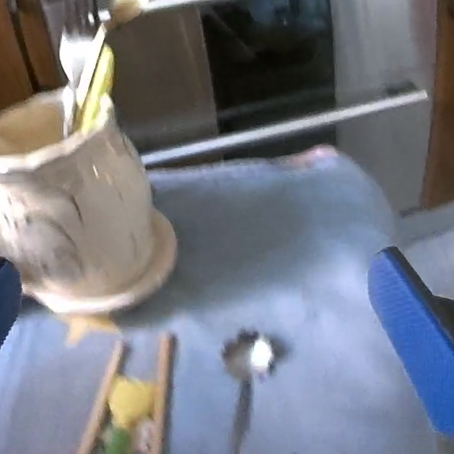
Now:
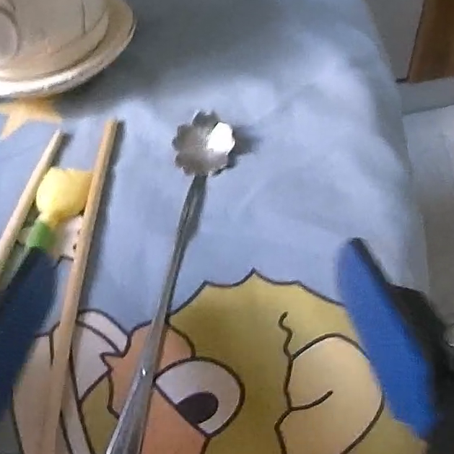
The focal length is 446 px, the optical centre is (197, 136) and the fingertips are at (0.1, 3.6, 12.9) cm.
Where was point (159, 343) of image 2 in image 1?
out of view
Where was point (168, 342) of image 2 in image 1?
out of view
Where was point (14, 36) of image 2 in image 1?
[78, 272]
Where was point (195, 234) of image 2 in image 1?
[247, 431]
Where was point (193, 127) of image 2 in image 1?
[238, 343]
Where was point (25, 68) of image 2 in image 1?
[85, 288]
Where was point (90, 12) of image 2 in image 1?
[140, 241]
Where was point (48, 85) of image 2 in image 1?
[108, 306]
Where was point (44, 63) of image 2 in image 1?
[102, 285]
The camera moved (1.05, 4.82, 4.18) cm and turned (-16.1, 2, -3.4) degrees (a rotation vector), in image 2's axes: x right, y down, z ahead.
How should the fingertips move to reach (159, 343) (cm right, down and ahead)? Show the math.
In image 1: out of view, so can't triangulate
Depth by eye ≈ 13.5 cm
Right of the camera ≈ -1.2 cm
Down from the camera ≈ 6.8 cm
From the fingertips = (right, down, depth) - fingertips = (-1.2, 6.8, 13.5) - (0.1, 3.6, 12.9) = (-1.3, 3.2, 0.6) cm
Between the fingers? no
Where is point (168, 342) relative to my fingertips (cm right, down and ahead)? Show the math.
In image 1: out of view, so can't triangulate
Depth by eye ≈ 13.5 cm
Right of the camera ≈ -0.9 cm
Down from the camera ≈ 6.8 cm
From the fingertips = (right, down, depth) - fingertips = (-0.9, 6.8, 13.5) - (0.1, 3.6, 12.9) = (-1.0, 3.2, 0.6) cm
Between the fingers? no
